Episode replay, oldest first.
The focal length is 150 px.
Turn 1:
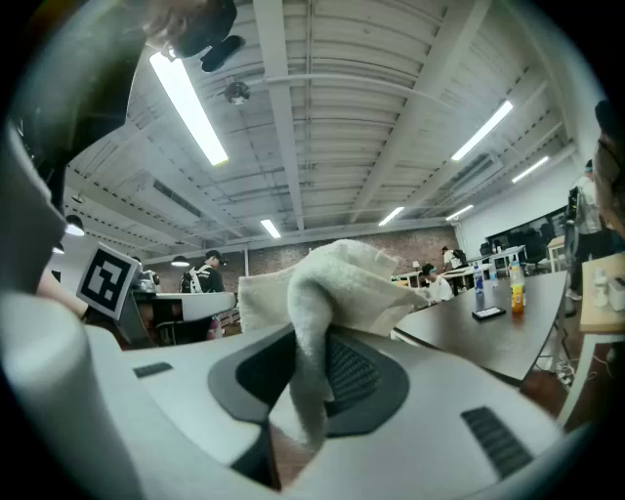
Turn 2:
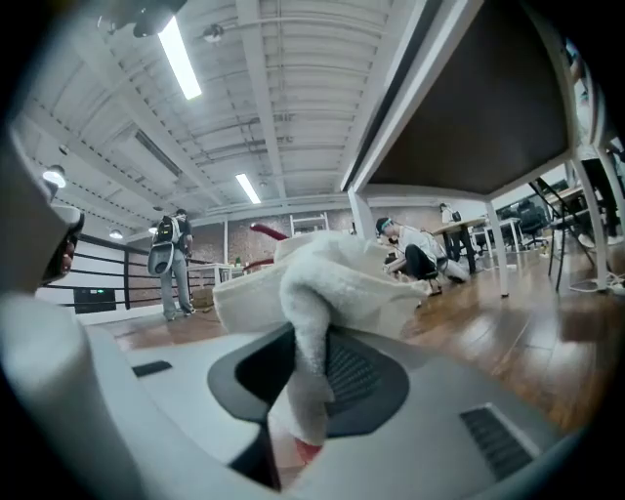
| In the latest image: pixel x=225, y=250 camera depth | 4.0 m. |
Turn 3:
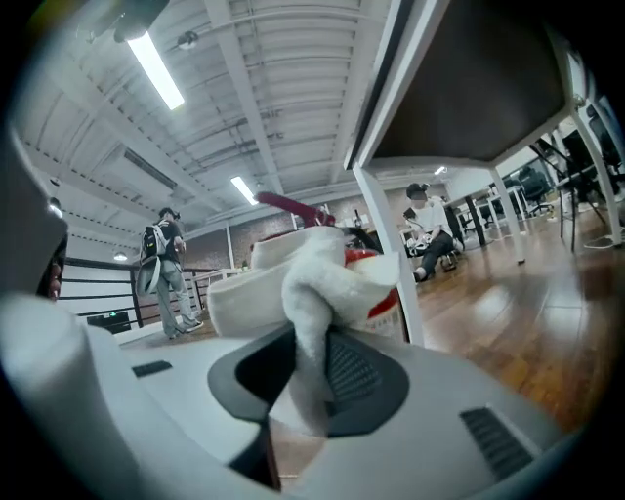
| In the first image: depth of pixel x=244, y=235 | 4.2 m. |
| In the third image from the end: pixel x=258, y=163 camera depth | 2.0 m. |
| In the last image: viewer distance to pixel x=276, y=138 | 2.3 m. |
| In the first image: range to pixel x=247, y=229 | 4.3 m. |
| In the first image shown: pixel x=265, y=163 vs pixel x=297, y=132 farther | Pixel x=265, y=163. |
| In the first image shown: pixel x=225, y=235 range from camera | 4.2 m. |
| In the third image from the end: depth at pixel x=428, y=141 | 1.7 m. |
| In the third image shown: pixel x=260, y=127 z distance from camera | 1.8 m. |
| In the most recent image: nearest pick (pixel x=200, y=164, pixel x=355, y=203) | Pixel x=200, y=164. |
